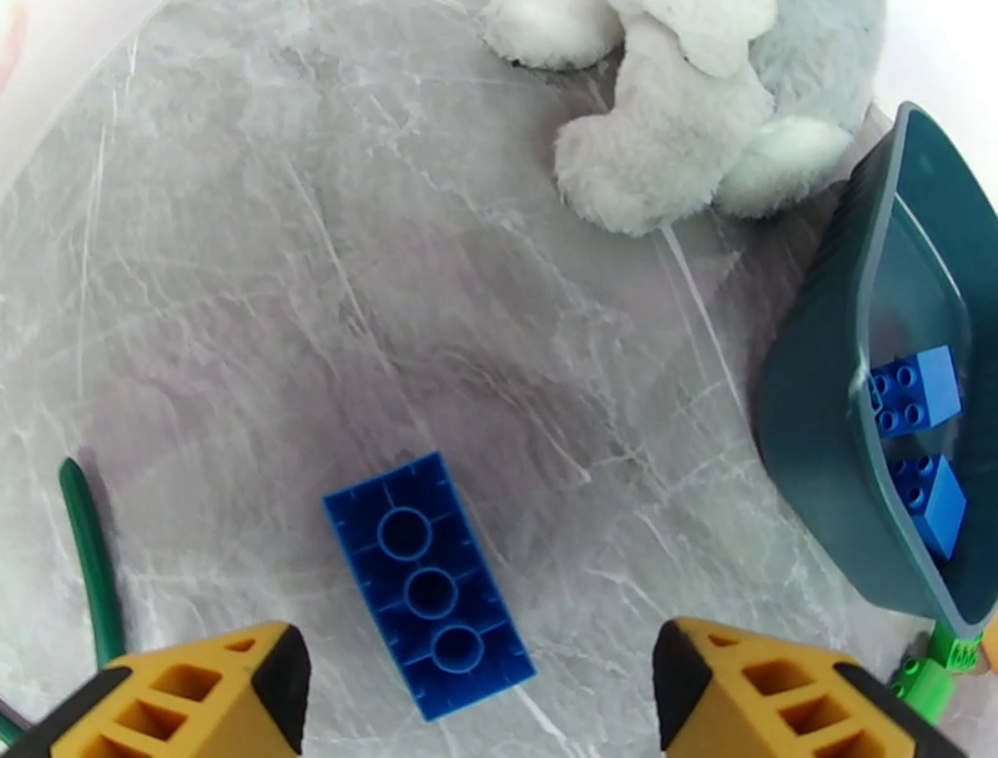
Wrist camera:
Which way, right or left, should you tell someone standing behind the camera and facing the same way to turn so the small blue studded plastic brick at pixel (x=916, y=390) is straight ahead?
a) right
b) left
a) right
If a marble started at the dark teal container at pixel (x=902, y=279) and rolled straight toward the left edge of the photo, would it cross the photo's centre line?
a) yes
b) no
a) yes
